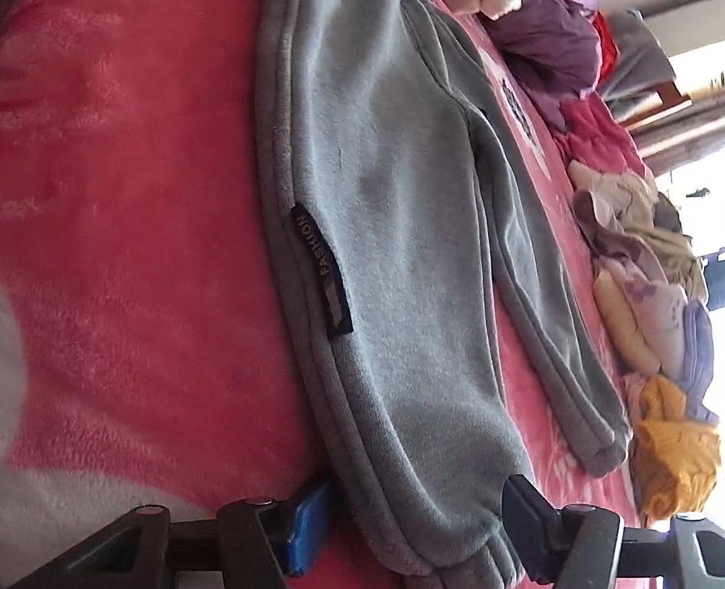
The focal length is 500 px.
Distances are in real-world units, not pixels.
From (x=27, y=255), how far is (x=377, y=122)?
0.654 ft

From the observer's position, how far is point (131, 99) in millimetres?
133

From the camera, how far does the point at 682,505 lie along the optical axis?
0.487m

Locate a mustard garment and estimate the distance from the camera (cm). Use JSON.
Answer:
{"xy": [674, 455], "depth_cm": 52.6}

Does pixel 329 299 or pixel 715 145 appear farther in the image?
pixel 715 145

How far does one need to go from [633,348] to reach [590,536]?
2.354 ft

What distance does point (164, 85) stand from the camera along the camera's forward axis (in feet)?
0.482

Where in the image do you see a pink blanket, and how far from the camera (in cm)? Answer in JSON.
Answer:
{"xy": [88, 178], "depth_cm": 11.3}

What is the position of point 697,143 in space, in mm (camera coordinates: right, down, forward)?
(1588, -806, 1969)

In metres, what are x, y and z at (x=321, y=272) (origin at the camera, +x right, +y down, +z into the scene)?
(-0.012, -0.007, 0.151)

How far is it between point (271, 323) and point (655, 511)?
58.0 cm

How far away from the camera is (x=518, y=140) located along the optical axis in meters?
0.641

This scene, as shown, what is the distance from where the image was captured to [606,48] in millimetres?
1282

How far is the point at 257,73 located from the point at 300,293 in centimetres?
9.5

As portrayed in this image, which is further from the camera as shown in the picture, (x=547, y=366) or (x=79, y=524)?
(x=547, y=366)

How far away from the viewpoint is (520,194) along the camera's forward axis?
0.445 metres

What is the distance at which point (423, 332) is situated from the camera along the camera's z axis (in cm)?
21.0

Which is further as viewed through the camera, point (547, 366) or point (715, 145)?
point (715, 145)

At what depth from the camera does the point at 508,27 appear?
83.8 centimetres
